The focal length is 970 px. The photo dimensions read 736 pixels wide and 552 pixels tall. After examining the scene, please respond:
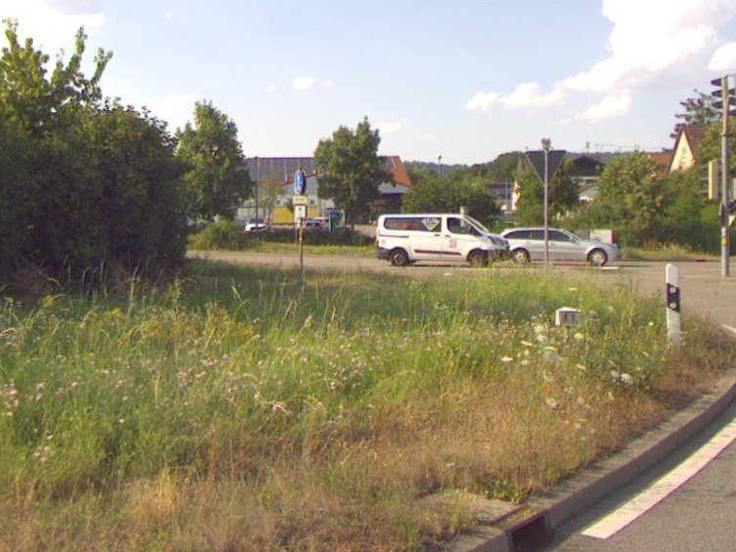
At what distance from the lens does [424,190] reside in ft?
181

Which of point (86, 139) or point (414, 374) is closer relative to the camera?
point (414, 374)

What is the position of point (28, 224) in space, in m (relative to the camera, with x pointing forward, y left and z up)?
(16.98, 6.20, 0.89)

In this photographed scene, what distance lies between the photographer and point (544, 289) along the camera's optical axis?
53.9ft

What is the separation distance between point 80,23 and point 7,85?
232 cm

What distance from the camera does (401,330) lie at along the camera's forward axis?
9.85 meters

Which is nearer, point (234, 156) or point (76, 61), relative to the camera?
point (76, 61)

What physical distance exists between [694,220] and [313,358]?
195 feet

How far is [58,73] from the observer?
63.8 ft

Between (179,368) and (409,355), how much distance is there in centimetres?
196

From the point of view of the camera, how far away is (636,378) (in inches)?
285

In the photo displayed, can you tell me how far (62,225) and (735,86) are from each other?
25.6 meters

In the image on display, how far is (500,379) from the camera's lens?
340 inches

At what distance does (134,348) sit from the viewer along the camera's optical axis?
7.38m

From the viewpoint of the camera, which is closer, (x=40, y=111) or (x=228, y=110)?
(x=40, y=111)

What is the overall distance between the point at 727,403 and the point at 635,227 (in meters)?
51.7

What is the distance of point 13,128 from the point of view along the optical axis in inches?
723

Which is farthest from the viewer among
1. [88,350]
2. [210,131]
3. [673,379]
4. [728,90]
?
[210,131]

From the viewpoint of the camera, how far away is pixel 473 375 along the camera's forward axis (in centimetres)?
830

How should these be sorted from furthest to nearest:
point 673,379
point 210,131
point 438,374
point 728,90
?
point 210,131, point 728,90, point 673,379, point 438,374

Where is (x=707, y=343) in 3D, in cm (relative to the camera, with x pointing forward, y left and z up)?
(1139, -346, -66)

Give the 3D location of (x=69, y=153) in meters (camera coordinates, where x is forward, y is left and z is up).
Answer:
(17.30, 5.51, 2.20)

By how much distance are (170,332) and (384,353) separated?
1.87 m
